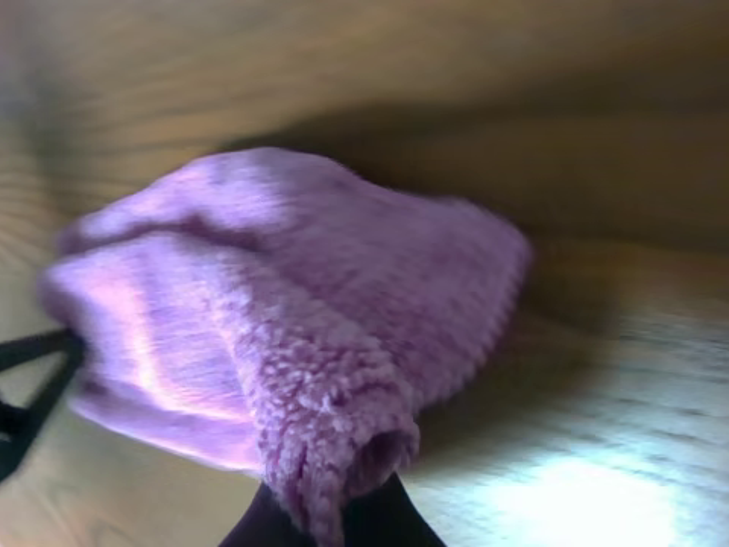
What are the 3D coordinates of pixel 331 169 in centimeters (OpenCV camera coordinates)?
(-0.9, -2.9, 13.6)

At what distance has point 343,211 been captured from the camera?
133 mm

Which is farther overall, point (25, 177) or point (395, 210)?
point (25, 177)

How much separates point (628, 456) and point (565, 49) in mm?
86

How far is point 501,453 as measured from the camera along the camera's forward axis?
13.0cm

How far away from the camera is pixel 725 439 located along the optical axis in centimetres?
9.9

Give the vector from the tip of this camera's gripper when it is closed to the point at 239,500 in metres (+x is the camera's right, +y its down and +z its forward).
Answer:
(-0.049, 0.069, 0.126)

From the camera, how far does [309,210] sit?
0.14m

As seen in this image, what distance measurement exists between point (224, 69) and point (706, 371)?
15.4 cm

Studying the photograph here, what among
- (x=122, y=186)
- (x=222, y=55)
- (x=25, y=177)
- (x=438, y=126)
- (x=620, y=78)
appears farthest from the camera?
(x=25, y=177)

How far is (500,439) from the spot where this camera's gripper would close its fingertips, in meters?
0.06

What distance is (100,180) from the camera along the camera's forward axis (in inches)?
9.13

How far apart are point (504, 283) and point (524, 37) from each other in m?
0.05

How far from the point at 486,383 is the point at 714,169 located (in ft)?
0.22

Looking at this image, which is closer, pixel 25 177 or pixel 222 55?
pixel 222 55

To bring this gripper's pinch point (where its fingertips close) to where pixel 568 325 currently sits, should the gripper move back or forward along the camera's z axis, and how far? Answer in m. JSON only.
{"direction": "forward", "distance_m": 0.018}

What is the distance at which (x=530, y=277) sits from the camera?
11.5cm

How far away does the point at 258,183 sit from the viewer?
0.474ft

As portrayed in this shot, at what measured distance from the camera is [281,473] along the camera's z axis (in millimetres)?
69

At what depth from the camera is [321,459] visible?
74mm

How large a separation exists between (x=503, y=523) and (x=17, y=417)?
0.25 metres

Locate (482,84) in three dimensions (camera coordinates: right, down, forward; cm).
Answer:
(2.6, -4.2, 11.1)

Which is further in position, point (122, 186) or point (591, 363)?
point (122, 186)

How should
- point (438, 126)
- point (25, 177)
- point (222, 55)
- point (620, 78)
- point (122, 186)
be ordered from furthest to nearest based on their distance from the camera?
point (25, 177) → point (122, 186) → point (222, 55) → point (438, 126) → point (620, 78)

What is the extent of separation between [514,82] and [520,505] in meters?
0.10

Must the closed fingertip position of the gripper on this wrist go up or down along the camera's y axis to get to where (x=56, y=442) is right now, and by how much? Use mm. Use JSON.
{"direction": "down", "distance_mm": 105}

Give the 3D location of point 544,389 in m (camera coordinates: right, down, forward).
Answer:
(0.042, 0.027, 0.119)
